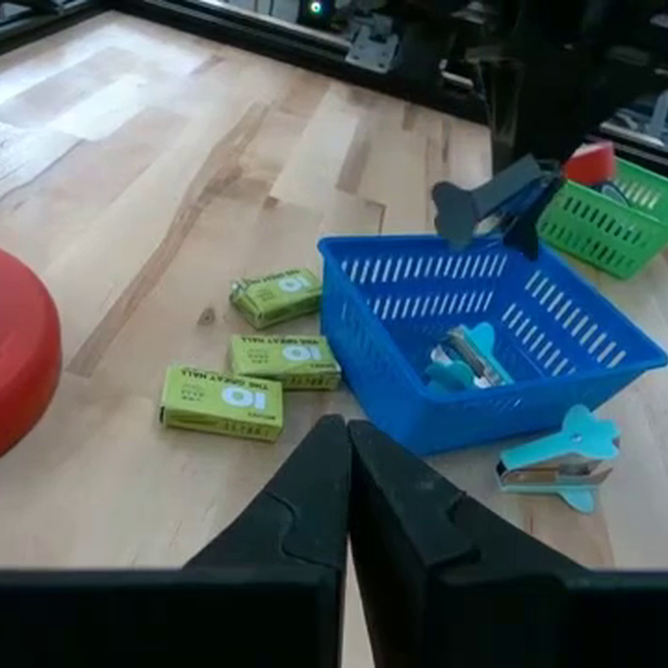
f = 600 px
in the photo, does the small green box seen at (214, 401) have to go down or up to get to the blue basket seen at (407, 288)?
up
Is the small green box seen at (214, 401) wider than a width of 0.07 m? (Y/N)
N
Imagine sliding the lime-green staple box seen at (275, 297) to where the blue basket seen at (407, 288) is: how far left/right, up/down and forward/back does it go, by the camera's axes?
0.081 m right, 0.006 m up, 0.005 m forward
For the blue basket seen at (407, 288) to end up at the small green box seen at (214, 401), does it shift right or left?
left
